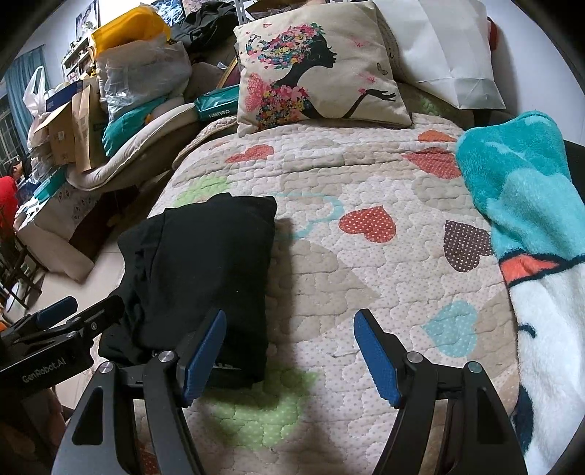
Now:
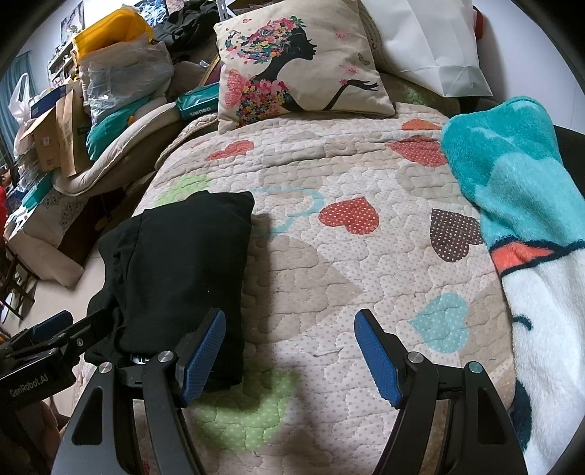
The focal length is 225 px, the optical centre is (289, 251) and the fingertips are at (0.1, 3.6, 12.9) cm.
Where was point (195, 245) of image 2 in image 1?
[222, 247]
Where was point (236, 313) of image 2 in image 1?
[260, 314]
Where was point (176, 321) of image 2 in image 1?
[199, 320]
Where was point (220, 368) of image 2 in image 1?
[243, 366]
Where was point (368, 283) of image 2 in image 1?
[385, 289]
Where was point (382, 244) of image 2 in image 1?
[399, 252]
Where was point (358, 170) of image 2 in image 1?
[376, 179]
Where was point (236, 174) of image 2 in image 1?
[257, 178]
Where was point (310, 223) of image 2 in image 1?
[330, 230]
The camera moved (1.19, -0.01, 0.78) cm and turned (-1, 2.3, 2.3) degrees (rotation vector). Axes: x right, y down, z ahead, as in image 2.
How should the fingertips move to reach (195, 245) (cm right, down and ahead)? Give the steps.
In image 1: (222, 247)
Lens distortion: too large to triangulate
Depth: about 15.7 cm
Right of the camera: about -7.0 cm
Down from the camera: about -0.5 cm
Offset = (right, down, depth) - fingertips = (-7.0, -0.5, 15.7) - (0.1, 3.6, 12.9) = (-7.1, -4.1, 2.8) cm
Is that point where the fingertips would close? no
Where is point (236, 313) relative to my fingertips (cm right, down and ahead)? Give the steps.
In image 1: (260, 314)
Lens distortion: too large to triangulate
Depth: about 14.8 cm
Right of the camera: about -3.6 cm
Down from the camera: about 4.2 cm
Offset = (right, down, depth) - fingertips = (-3.6, 4.2, 14.8) - (0.1, 3.6, 12.9) = (-3.7, 0.6, 1.9) cm
Is that point where the fingertips would close? no
